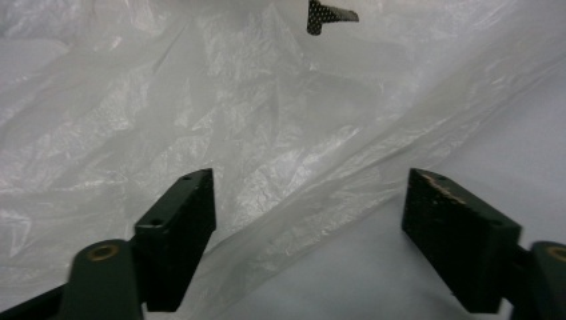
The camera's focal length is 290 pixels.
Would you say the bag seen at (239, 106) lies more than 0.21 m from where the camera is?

No.

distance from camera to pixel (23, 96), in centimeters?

I'd say 15.6 cm.

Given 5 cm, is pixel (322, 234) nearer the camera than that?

No.

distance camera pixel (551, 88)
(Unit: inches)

Depth: 4.9 in.

